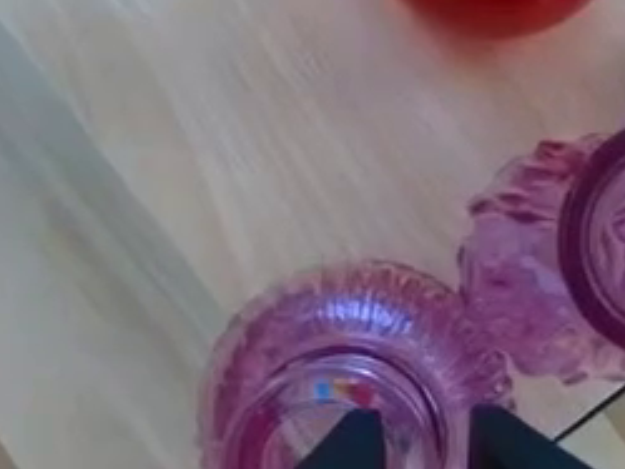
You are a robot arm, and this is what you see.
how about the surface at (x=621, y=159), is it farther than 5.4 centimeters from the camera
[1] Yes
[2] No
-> 1
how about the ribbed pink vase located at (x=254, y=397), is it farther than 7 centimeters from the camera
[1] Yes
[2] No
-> 1
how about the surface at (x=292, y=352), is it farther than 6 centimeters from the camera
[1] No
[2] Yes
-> 2
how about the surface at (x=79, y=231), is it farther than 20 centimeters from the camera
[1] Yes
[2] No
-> 1
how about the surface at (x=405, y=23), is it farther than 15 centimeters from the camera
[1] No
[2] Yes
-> 2
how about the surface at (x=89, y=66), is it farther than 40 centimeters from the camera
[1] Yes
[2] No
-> 2
